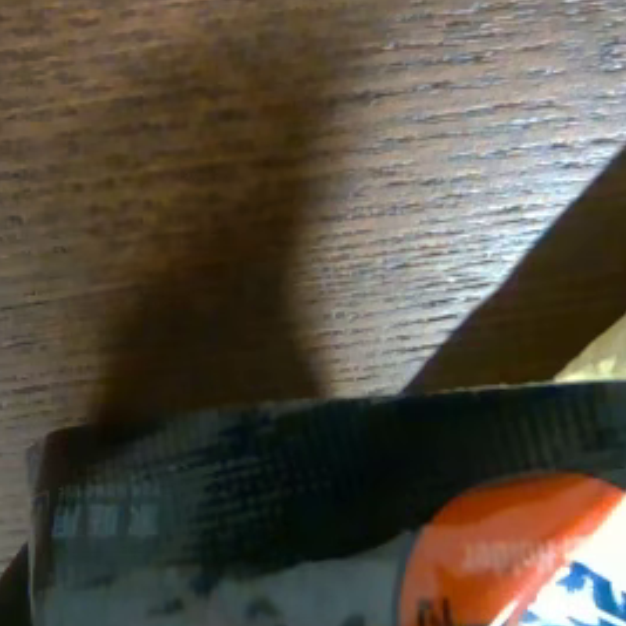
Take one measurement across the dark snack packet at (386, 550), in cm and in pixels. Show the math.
Real span: about 4.1 cm
Opposite edges: (30, 583), (586, 533)
Span in the image = sqrt((586 - 30)^2 + (583 - 533)^2) = 558 px
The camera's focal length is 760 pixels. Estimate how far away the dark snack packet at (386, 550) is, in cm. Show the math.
Distance from the camera = focal length * real span / span in the image = 760 * 4.1 / 558 = 5.6 cm
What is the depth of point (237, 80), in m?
0.070
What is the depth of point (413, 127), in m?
0.073
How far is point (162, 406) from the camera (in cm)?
8.6
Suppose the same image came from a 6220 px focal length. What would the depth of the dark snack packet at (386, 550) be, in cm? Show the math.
Distance from the camera = focal length * real span / span in the image = 6220 * 4.1 / 558 = 45.7 cm
